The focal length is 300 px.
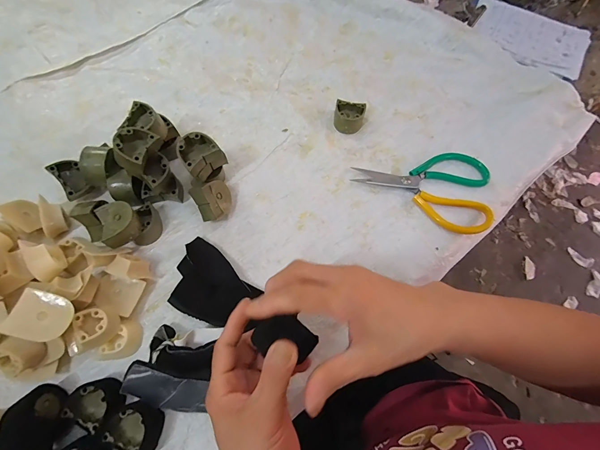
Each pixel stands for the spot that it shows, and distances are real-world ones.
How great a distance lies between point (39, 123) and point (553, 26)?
0.865 metres

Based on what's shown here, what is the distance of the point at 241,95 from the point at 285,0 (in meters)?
0.242

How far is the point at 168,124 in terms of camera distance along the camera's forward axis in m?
0.391

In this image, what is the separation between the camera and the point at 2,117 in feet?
1.382

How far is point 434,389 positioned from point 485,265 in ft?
2.853

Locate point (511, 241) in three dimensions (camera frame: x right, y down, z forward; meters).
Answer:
(0.800, 0.062, 1.140)

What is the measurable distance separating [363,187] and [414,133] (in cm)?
12.5

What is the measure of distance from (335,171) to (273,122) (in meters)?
0.123

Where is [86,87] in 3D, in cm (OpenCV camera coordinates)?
(-32.8, -21.1, 46.2)

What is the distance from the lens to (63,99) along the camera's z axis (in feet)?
1.472

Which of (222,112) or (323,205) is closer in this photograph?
(323,205)

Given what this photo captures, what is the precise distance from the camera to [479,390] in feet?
1.274

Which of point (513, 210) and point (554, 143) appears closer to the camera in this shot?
point (554, 143)

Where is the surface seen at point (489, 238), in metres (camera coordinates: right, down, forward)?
(0.715, 0.050, 1.137)

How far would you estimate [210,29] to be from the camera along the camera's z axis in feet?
1.690

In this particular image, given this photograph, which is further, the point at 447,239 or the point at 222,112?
the point at 222,112

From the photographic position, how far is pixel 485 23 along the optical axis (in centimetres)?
55.6

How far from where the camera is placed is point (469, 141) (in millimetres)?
461

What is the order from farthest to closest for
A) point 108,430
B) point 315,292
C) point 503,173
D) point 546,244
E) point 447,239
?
point 546,244, point 503,173, point 447,239, point 108,430, point 315,292

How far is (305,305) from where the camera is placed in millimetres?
220

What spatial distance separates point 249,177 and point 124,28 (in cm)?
36.5

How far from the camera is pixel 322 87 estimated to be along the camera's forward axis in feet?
1.608

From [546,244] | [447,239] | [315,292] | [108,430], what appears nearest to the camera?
[315,292]
